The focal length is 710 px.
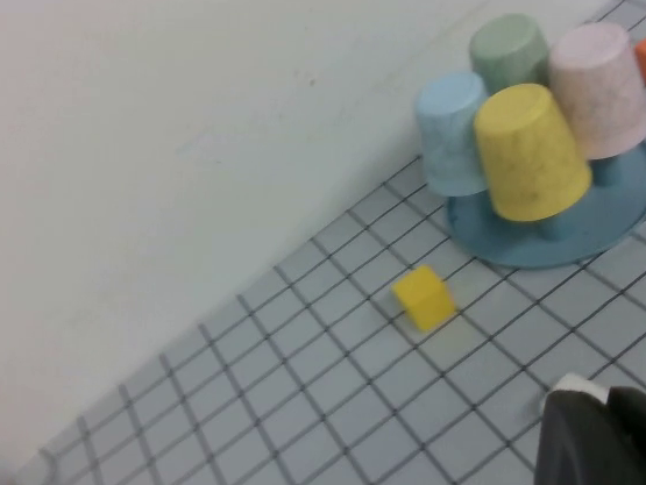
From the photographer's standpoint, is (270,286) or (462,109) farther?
(270,286)

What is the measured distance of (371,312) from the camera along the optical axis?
25.97 inches

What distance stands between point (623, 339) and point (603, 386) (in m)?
0.044

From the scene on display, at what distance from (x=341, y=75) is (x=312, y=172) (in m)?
0.103

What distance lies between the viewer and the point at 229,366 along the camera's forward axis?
0.685 meters

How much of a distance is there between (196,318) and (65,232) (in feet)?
0.563

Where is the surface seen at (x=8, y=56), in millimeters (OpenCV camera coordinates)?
(-238, -141, 546)

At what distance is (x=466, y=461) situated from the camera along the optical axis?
518 millimetres

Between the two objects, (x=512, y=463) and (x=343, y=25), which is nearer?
(x=512, y=463)

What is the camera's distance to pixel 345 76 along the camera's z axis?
2.306 feet

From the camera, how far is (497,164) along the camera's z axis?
54.3cm

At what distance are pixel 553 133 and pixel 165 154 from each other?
1.097 feet

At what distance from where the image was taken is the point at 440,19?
72.9cm

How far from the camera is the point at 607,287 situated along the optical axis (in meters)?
0.574

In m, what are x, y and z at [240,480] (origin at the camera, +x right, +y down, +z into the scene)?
(-0.069, 0.199, 0.587)

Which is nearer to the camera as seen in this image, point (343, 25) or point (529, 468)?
point (529, 468)

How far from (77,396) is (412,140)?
0.443 metres

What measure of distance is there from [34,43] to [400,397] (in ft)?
1.313

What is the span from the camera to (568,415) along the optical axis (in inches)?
4.02

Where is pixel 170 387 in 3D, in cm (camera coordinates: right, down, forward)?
(-15.1, 14.4, 69.9)

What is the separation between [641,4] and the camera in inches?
32.16
